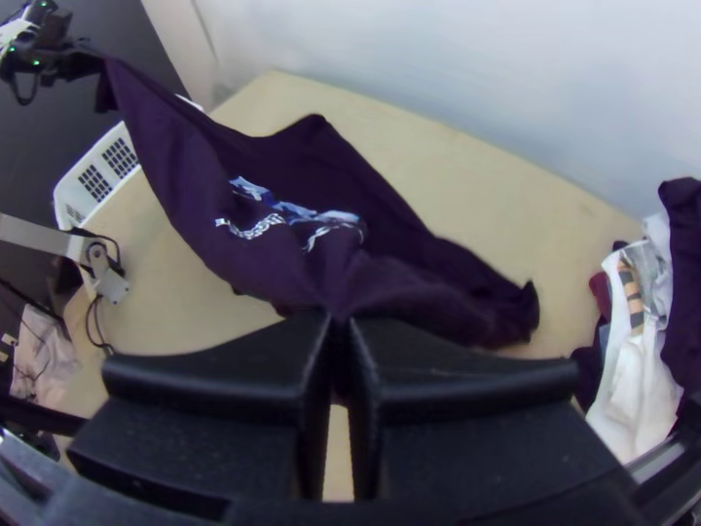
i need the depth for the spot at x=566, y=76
Somewhere near 39.7cm.
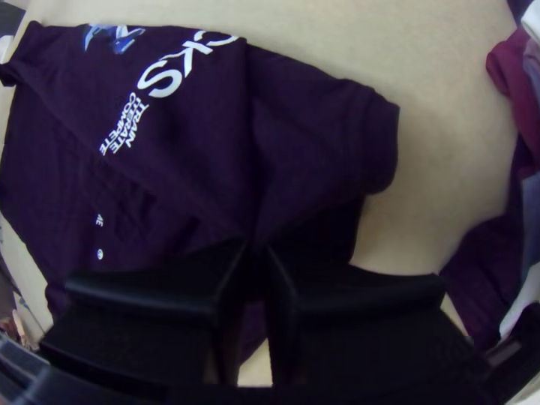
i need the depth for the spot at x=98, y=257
Somewhere near 19.5cm.
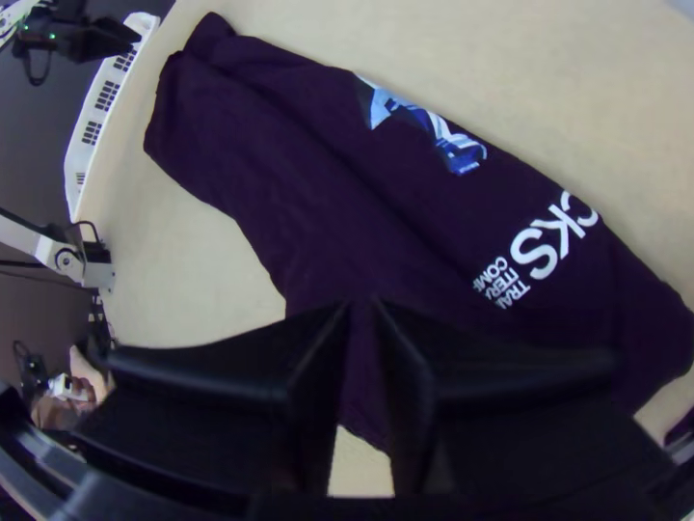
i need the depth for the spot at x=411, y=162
Somewhere near 19.5cm.
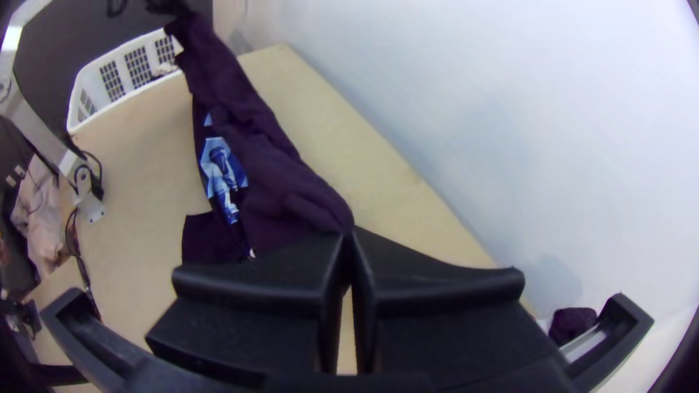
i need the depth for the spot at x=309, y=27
Somewhere near 66.4cm.
